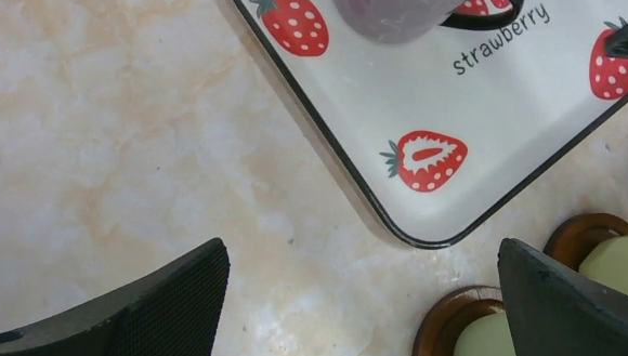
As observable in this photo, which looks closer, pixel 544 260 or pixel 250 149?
pixel 544 260

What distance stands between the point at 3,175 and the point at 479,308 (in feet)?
1.049

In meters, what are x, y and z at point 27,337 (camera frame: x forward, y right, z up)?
(0.078, -0.045, -0.025)

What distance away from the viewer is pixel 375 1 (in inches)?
11.63

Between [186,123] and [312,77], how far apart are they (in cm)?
9.1

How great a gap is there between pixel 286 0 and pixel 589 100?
0.265 metres

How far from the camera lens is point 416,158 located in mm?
342

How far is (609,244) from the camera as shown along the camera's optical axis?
1.092 ft

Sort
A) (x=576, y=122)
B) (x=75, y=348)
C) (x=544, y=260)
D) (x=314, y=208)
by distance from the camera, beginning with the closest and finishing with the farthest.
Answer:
(x=75, y=348) < (x=544, y=260) < (x=314, y=208) < (x=576, y=122)

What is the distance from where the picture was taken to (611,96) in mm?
378

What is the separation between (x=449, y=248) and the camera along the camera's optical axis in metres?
0.342

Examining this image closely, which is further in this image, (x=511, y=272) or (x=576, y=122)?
(x=576, y=122)

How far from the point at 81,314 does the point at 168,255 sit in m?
0.220

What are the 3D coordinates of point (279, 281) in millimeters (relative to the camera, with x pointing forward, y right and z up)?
(315, -22, -70)

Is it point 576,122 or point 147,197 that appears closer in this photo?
point 147,197

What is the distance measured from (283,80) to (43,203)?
0.546ft

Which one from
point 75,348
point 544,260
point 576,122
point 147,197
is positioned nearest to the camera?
point 75,348

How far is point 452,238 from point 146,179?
0.683 ft

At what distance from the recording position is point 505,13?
364 mm

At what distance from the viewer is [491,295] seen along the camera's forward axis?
33.6 cm

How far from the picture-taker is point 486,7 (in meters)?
0.371

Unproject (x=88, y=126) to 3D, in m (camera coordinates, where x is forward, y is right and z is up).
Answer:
(0.304, -0.138, 0.032)

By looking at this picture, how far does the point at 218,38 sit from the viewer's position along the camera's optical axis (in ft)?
1.071
